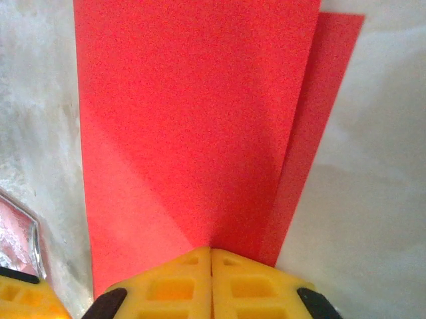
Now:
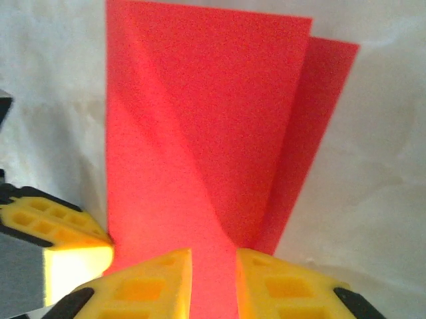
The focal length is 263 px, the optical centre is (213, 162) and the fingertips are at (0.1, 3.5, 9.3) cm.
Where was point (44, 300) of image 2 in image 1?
out of view
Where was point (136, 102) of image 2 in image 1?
[109, 106]
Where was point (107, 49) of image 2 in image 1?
[77, 47]
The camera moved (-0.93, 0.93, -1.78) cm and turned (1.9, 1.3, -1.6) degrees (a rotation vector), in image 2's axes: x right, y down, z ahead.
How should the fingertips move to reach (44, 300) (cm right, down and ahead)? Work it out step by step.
Same point in image 1: out of view, so can't triangulate
Estimated depth ≈ 13.6 cm
Right of the camera ≈ -8.9 cm
Down from the camera ≈ 7.2 cm
Offset = (right, down, depth) - fingertips = (-8.9, 7.2, 13.6) - (0.1, 3.5, 9.3) = (-9.0, 3.7, 4.3) cm
Would closing now pinch that exact spot? no
